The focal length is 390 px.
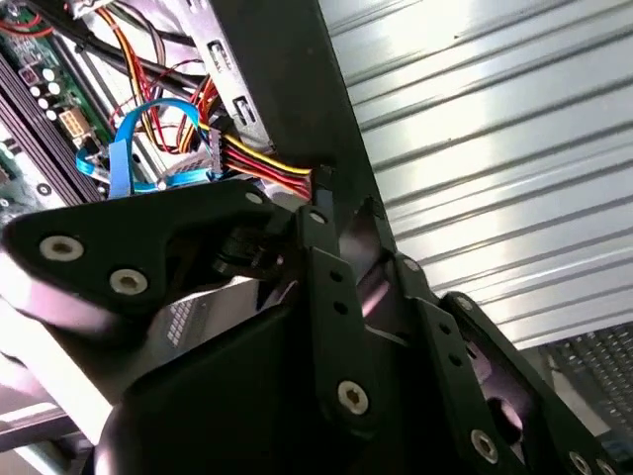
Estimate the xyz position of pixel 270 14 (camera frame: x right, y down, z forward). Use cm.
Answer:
(-1.6, -7.9, 13.9)

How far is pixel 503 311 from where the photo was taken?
1.483 ft

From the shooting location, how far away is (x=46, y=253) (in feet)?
0.219

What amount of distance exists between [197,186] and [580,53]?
0.347 m

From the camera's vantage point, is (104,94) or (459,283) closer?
(104,94)

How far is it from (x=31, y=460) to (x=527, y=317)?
0.633 metres

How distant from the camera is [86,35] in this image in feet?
0.799

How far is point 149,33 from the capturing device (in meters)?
0.271

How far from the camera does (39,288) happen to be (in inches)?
2.51

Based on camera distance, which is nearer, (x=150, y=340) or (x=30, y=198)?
(x=150, y=340)

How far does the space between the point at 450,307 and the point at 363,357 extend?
0.179 feet

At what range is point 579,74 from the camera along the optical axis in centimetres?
31.9

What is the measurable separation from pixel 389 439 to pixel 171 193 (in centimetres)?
7.3

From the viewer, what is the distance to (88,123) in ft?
1.019

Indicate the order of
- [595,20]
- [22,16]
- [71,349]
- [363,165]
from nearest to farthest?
[71,349] < [363,165] < [22,16] < [595,20]

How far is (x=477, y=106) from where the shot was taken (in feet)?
1.088

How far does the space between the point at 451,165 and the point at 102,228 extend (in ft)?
1.098

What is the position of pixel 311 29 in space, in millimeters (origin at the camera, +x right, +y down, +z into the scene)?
(-2, -75, 141)

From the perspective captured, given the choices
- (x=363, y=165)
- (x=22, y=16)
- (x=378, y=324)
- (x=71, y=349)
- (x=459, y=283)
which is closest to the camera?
(x=71, y=349)

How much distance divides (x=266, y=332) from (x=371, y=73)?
0.286 meters

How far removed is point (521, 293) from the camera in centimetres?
44.0

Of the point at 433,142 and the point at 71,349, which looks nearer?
the point at 71,349

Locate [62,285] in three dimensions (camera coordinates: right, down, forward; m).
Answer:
(-0.041, 0.008, 0.064)
